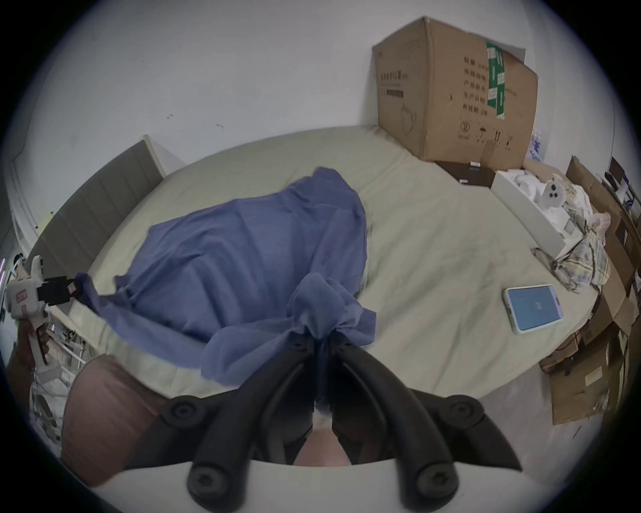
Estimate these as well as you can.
Along the viewing direction, how far away is point (379,224)? (Unit: mm) Format: JSON
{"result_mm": 319}
how far is point (249,191) from point (477,268) in real life
(Unit: mm) Format: JSON
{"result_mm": 534}
Check if point (428,358) is closer to camera than point (477,268). Format: JSON
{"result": true}
What distance separates point (428,358) from point (295,200)? (Unit: mm) Format: JSON
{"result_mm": 341}
Determine the distance from point (227,167) to point (379,224). (Unit: mm) Format: JSON
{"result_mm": 682}
